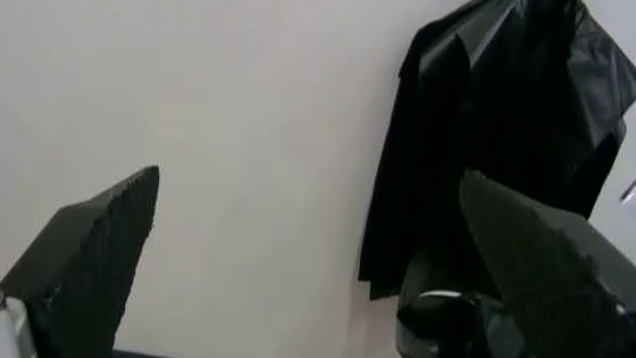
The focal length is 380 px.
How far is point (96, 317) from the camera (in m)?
0.09
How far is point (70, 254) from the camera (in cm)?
8.3
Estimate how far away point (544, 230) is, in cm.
9.0
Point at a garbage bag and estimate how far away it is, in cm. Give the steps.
Location: (518, 90)
Edges: (401, 69), (611, 166)
Apparent span = sqrt((611 - 401)**2 + (166 - 69)**2) = 231 px
Actual span ~ 27.9 cm
Distance = focal length * actual span / apparent span = 380 * 27.9 / 231 = 45.9 cm
